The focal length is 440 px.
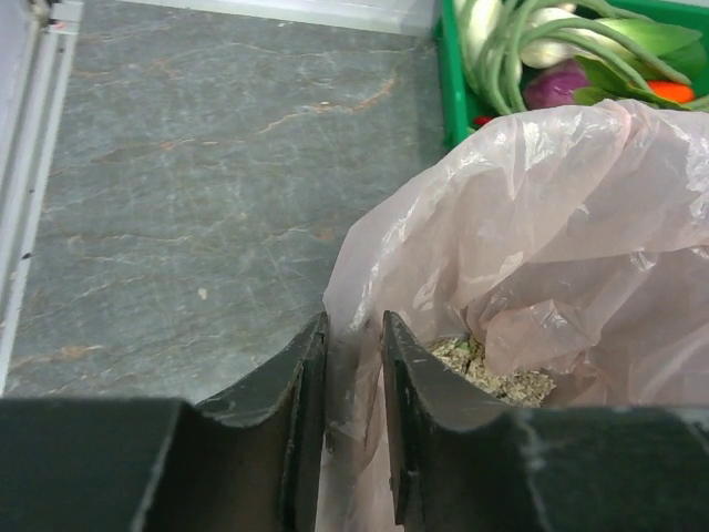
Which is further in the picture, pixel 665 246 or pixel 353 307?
pixel 665 246

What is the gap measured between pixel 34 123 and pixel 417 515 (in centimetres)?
50.5

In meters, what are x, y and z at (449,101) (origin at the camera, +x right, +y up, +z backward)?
(0.093, 0.176, -0.460)

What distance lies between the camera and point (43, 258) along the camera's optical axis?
380mm

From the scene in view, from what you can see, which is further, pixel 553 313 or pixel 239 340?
pixel 239 340

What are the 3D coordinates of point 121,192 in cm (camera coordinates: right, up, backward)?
(-22.8, 7.1, -40.9)

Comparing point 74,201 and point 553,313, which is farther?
point 74,201

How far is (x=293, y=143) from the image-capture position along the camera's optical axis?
455 millimetres

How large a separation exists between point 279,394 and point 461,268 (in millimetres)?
155

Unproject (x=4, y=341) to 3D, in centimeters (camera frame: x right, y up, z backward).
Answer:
(-29.6, -6.2, -35.7)

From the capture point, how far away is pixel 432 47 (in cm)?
52.5

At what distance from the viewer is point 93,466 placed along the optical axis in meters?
0.03

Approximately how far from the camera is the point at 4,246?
38.0 centimetres

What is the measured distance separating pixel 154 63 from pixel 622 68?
49.0cm

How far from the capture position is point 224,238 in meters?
0.41

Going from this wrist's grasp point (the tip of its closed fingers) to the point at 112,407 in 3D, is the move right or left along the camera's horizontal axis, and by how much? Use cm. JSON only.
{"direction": "left", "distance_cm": 1.7}

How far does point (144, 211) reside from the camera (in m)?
0.41

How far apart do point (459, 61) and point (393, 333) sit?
0.41 metres

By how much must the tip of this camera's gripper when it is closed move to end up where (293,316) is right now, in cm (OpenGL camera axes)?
(-6.1, -2.6, -25.4)

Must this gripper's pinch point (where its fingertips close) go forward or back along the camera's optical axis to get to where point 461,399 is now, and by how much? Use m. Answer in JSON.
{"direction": "back", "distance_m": 0.072}

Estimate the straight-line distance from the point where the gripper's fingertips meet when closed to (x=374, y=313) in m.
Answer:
0.02

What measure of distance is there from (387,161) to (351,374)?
370 millimetres

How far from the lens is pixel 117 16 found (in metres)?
0.46

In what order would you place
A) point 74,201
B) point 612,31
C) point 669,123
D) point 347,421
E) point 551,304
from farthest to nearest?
point 612,31, point 74,201, point 551,304, point 669,123, point 347,421

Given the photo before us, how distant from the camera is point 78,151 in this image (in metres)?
0.41

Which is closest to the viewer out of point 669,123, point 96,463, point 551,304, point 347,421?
point 96,463

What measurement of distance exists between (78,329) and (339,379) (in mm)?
336
